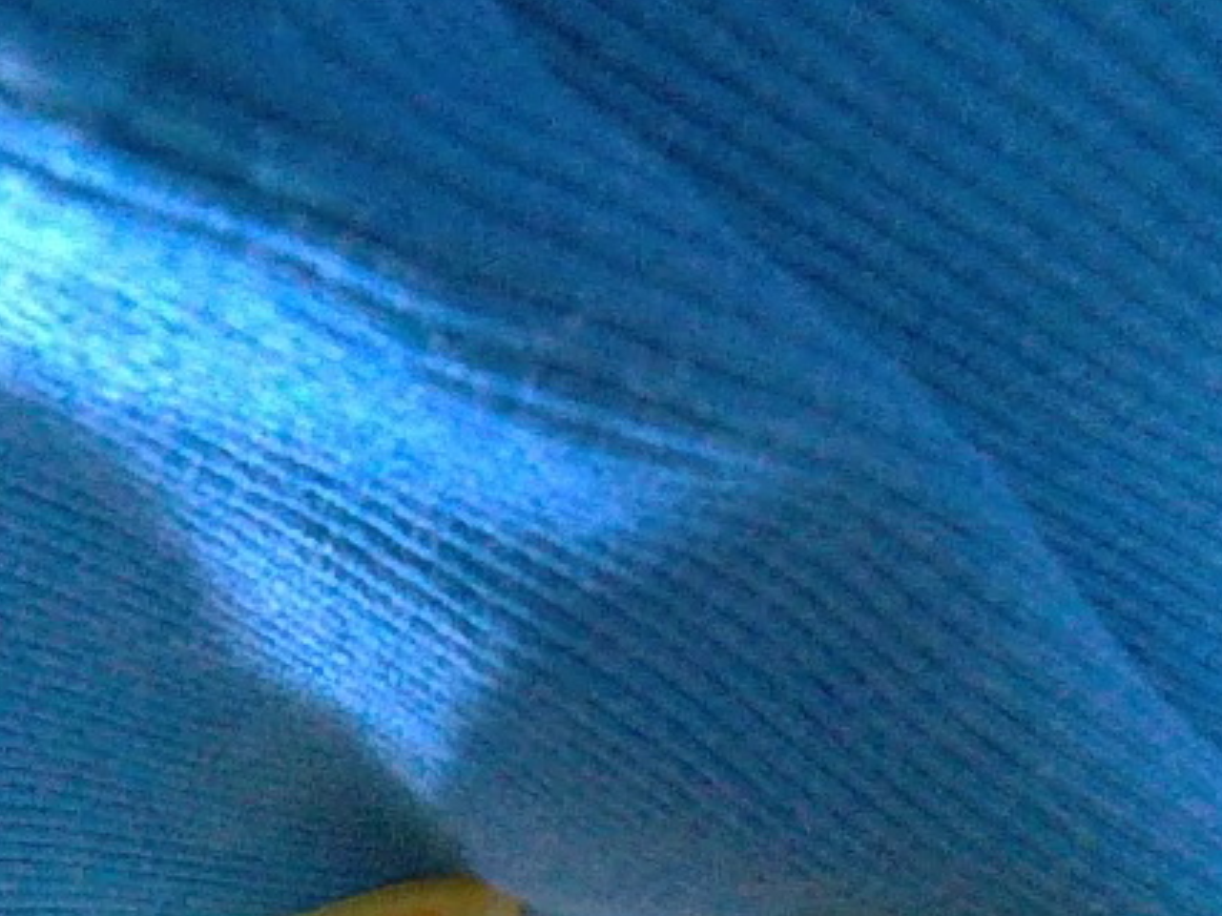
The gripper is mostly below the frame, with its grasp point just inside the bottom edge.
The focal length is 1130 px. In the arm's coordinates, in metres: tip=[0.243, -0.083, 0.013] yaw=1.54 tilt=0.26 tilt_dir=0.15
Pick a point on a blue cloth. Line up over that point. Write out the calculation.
Blue cloth: at (682, 370)
Going straight down, the gripper lands at: (614, 912)
Offset right in the picture ≈ 0.003 m
Offset up in the picture ≈ 0.058 m
Picture right, in the arm's axes = (cos(yaw), sin(yaw)) = (cos(1.54), sin(1.54)) = (0.031, 1.000)
Picture up, in the arm's axes = (-sin(yaw), cos(yaw)) = (-1.000, 0.031)
Move = offset right × picture right + offset up × picture up = 0.003 × (0.031, 1.000) + 0.058 × (-1.000, 0.031) = (-0.058, 0.005) m
Goal = tip + move = (0.243, -0.083) + (-0.058, 0.005) = (0.185, -0.078) m
Length of the move = √((-0.058)² + 0.005²) = 0.058 m
Already lined up (within 0.02 m)? 0.058 ≥ 0.02, so no
